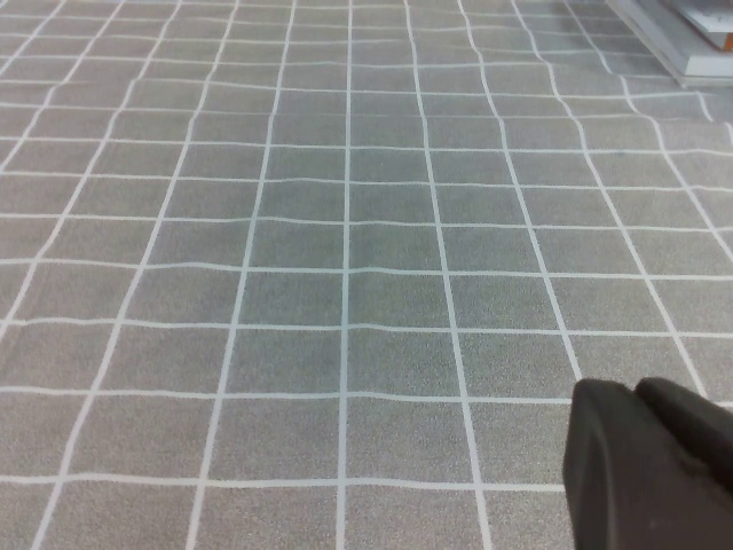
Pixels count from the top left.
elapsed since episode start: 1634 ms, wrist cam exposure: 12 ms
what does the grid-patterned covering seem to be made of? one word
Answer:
fabric
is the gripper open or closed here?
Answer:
Can't tell for sure, only a dark part of it shows at the bottom right corner.
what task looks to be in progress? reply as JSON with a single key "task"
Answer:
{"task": "unclear, no object is being handled in view"}
Measure how much further back the surface at column 710, row 20 is relative to the surface at column 289, row 273. Roughly is fine. Spell it out.
Answer:
Thirteen centimetres.
From this vantage point, how far off is the surface at column 36, row 44? Roughly is fine. Spell it out.
Answer:
Fifty-two centimetres.
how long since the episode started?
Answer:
1634 ms
Tell me how far it is between the grey checked tablecloth at column 345, row 229 and the surface at column 289, row 273. Roughly is fine. Spell it out.
Answer:
Four centimetres.
